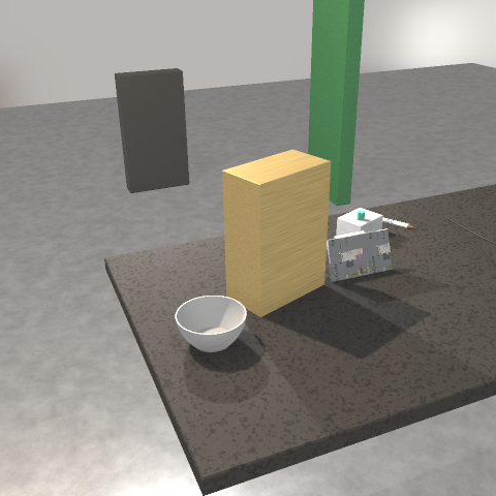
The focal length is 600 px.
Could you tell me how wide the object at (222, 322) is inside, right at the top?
Approximately 10.4 cm.
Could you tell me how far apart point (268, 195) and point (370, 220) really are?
Approximately 39.9 cm.
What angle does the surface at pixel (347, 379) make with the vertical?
Approximately 90°.
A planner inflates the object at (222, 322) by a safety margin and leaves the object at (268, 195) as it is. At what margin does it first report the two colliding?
Approximately 4.5 cm.
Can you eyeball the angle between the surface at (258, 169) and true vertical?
Approximately 90°.
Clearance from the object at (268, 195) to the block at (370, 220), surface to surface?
Approximately 17.3 cm.
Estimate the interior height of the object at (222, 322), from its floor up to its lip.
Approximately 4.5 cm.
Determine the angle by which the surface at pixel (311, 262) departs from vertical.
Approximately 0°.
